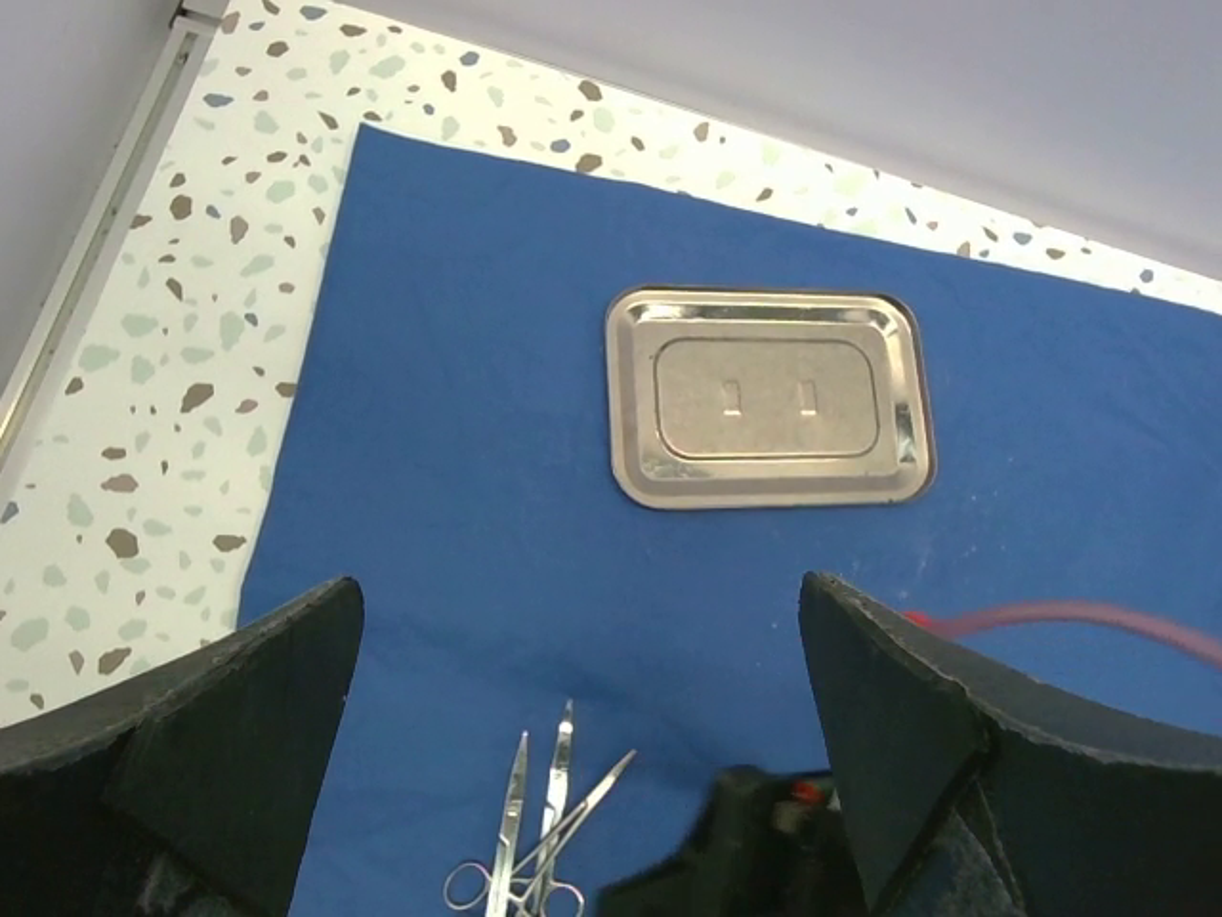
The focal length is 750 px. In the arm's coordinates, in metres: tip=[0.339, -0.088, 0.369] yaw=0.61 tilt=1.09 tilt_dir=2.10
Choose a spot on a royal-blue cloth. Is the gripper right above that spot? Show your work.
Royal-blue cloth: pixel (443, 472)
Where the gripper would land: (518, 628)
Error right in the image: about -0.053 m
Error up in the image: about 0.102 m
Image right, in the arm's axes = (cos(yaw), sin(yaw)) = (cos(0.61), sin(0.61)) = (0.820, 0.573)
Image up, in the arm's axes = (-sin(yaw), cos(yaw)) = (-0.573, 0.820)
Move = error right * image right + error up * image up = -0.053 * (0.820, 0.573) + 0.102 * (-0.573, 0.820) = (-0.102, 0.053) m
New position = tip + move = (0.339, -0.088) + (-0.102, 0.053) = (0.237, -0.035) m
Distance to move = sqrt((-0.102)^2 + 0.053^2) = 0.115 m
Lined up (within 0.02 m)? 0.115 >= 0.02, so no
